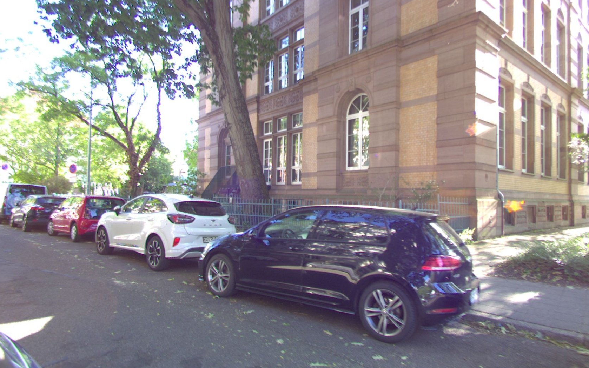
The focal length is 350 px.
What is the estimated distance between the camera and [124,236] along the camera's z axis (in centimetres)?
791

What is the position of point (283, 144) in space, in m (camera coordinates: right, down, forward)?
(-0.59, -1.99, 18.18)

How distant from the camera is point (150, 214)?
289 inches

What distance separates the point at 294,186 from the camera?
16989mm

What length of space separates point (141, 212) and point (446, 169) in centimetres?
874

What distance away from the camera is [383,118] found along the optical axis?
1250 cm

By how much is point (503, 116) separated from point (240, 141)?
957 cm

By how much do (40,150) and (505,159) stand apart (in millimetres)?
32515

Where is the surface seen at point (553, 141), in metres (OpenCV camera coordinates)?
(11.32, -1.81, 15.18)

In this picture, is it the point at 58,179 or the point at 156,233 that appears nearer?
the point at 156,233

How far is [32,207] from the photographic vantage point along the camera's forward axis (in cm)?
1368

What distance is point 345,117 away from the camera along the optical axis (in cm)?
1448

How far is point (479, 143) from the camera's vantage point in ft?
33.7

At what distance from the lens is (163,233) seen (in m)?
6.80

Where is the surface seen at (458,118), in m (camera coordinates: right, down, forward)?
(5.01, -1.96, 10.61)

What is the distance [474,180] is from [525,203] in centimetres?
394

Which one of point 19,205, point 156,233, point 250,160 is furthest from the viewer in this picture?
point 19,205

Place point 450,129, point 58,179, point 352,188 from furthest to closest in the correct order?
point 58,179
point 352,188
point 450,129

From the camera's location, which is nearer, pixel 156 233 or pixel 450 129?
pixel 156 233

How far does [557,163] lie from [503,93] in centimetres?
537

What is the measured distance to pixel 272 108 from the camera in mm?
18658

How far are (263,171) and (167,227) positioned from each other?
18.3ft
